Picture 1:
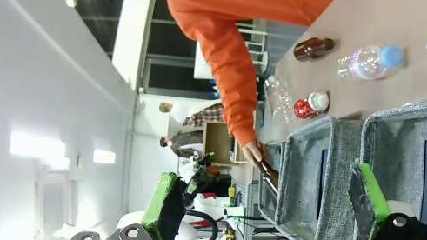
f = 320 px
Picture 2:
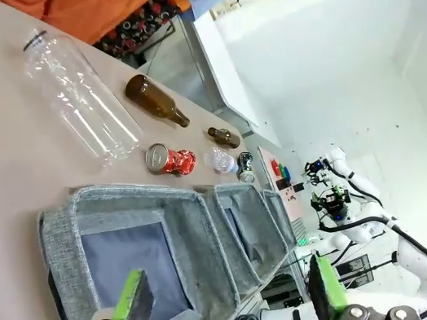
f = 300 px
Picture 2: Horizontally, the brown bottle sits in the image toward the left.
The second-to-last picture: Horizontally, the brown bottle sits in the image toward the right.
